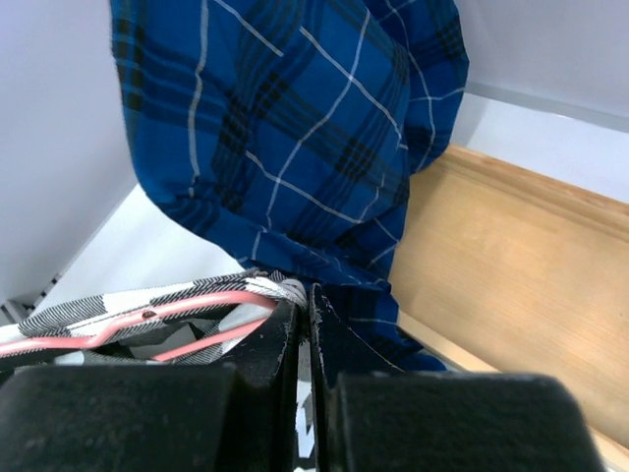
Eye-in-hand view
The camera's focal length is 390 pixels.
Out of the surface at [509, 98] and the surface at [17, 209], which one is the farther away?
A. the surface at [17, 209]
B. the surface at [509, 98]
Answer: A.
which is nearer, the surface at [29, 132] or the surface at [226, 82]
A. the surface at [29, 132]
B. the surface at [226, 82]
Answer: B.
Can you tell me whether the surface at [311, 136] or the surface at [3, 159] is closer to the camera?
A. the surface at [3, 159]
B. the surface at [311, 136]
Answer: B.
If I'm looking through this camera, how far away is the surface at [374, 136]?
A. 35.9 centimetres
B. 68.0 centimetres
Answer: A.
how far is it the surface at [17, 209] to the surface at [226, 82]
A. 63.1 centimetres
B. 97.3 centimetres
C. 150.0 centimetres
Answer: A.
